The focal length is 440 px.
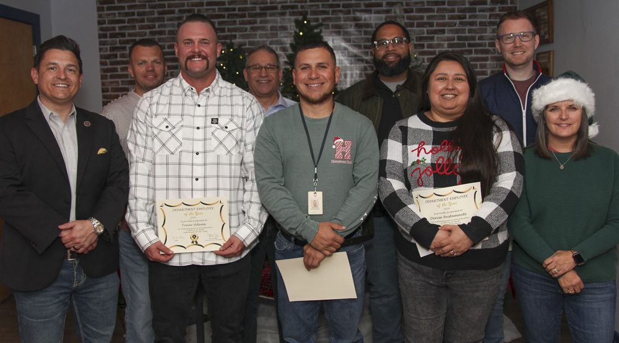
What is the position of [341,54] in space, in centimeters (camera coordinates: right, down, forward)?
(34, -125, 470)

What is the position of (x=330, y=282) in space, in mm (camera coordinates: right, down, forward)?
(101, 542, 2143)

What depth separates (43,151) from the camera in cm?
204

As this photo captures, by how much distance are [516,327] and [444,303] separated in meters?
1.50

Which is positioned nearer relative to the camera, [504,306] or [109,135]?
[109,135]

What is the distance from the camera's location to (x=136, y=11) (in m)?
4.78

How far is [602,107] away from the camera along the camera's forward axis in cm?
293

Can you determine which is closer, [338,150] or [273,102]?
[338,150]

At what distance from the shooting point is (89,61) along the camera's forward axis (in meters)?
4.84

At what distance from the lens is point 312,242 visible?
2025 mm

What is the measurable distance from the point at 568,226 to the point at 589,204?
0.43 ft

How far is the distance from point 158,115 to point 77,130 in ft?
1.31

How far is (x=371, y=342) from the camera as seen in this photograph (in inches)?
122

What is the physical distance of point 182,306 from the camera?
2.20 m

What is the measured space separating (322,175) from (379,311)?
1.01 meters

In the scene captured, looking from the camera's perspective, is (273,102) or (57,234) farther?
(273,102)

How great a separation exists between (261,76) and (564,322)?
2855mm

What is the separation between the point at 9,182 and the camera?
6.43ft

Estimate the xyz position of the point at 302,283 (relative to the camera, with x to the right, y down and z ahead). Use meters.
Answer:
(-0.03, 0.55, 2.16)

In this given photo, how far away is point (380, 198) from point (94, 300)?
58.8 inches

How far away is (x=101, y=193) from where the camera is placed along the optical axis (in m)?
2.23
